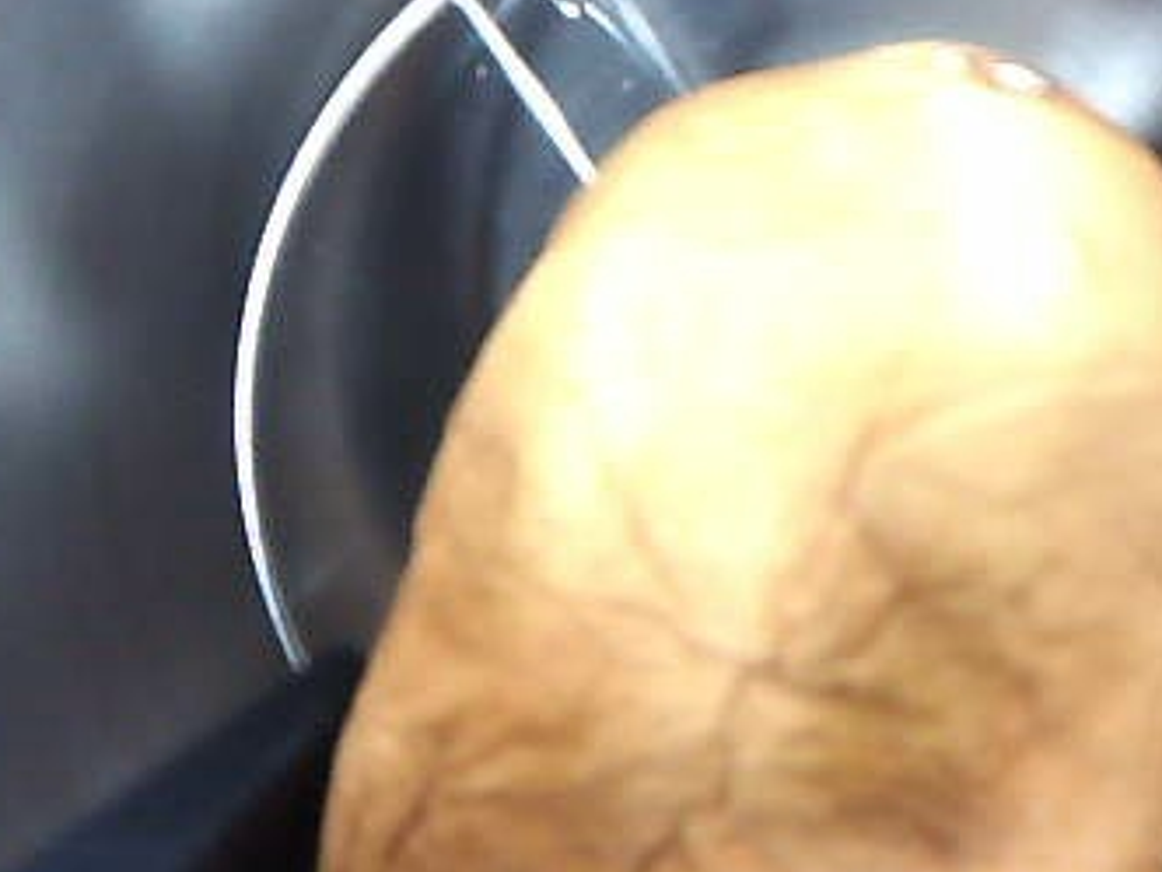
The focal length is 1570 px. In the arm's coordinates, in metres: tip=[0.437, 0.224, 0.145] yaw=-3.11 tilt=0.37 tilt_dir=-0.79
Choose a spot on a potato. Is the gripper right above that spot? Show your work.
Potato: pixel (785, 642)
Going straight down, the gripper lands at: (719, 696)
Gap right in the picture ≈ 0.014 m
Gap up in the picture ≈ 0.019 m
Picture right, in the arm's axes = (cos(yaw), sin(yaw)) = (cos(-3.11), sin(-3.11)) = (-1.000, -0.032)
Picture up, in the arm's axes = (-sin(yaw), cos(yaw)) = (0.032, -1.000)
Move = gap right × picture right + gap up × picture up = 0.014 × (-1.000, -0.032) + 0.019 × (0.032, -1.000) = (-0.013, -0.019) m
Target = tip + move = (0.437, 0.224) + (-0.013, -0.019) = (0.424, 0.205) m
Distance to move = √((-0.013)² + (-0.019)²) = 0.023 m
Lined up (within 0.02 m)? 0.023 ≥ 0.02, so no
